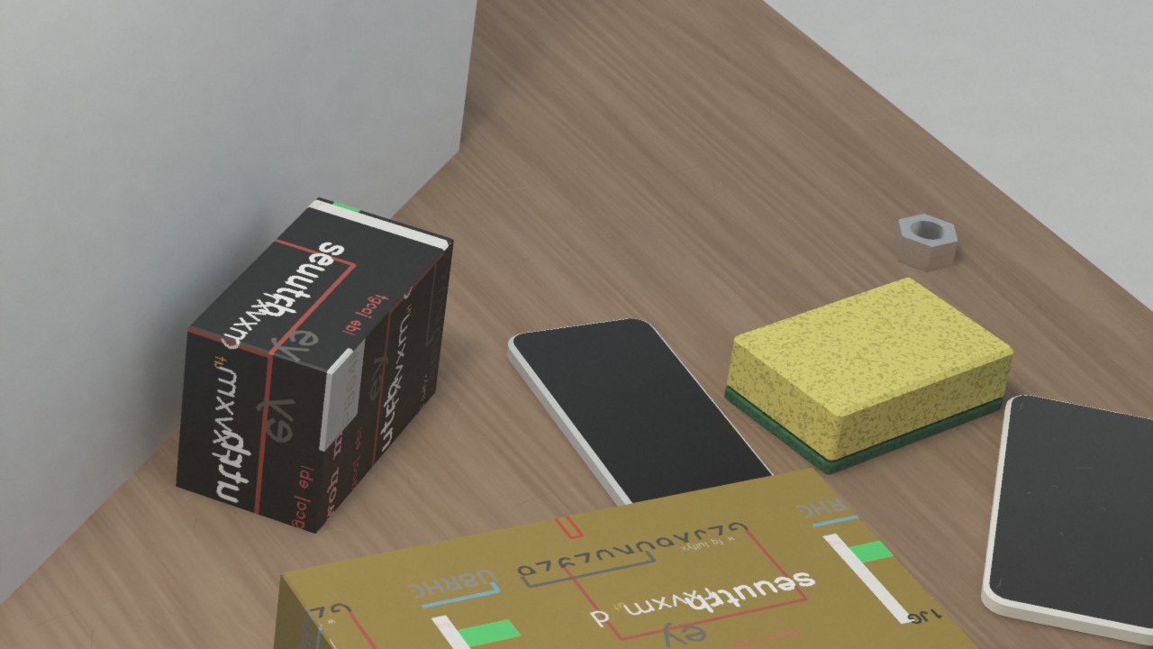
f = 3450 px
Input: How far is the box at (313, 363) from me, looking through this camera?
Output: 1.30m.
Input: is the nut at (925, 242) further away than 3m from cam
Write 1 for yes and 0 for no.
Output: 0
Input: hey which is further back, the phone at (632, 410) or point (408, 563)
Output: The phone at (632, 410).
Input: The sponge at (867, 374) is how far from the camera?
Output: 1.42m.
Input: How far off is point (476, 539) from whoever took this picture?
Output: 1.23m.
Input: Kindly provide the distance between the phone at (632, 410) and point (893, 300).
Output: 0.13m.
